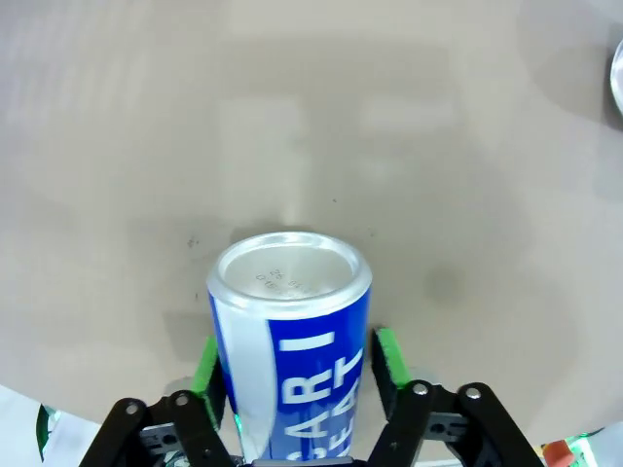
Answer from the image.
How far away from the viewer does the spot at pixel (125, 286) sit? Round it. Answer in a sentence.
The spot at pixel (125, 286) lies at roughly 0.15 meters from the camera.
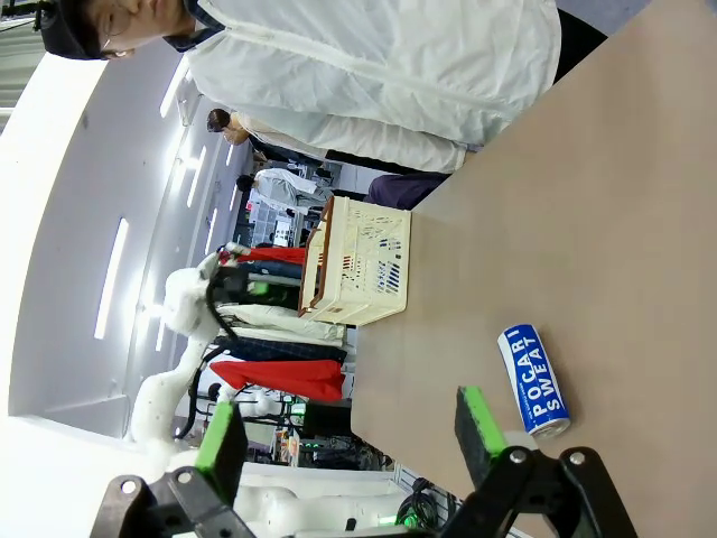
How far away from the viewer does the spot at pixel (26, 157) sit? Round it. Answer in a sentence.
The spot at pixel (26, 157) lies at roughly 1.71 meters from the camera.
